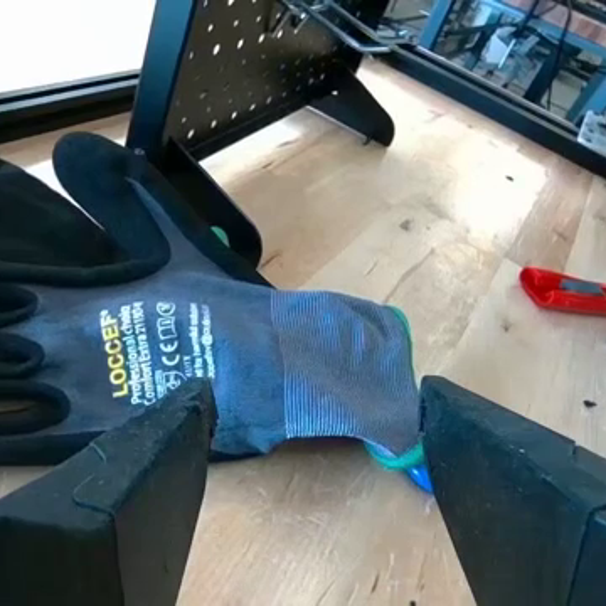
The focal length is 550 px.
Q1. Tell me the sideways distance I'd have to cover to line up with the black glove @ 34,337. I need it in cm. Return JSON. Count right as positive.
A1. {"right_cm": -9.5}

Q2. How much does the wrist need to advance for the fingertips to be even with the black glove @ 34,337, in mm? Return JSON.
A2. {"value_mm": 80}

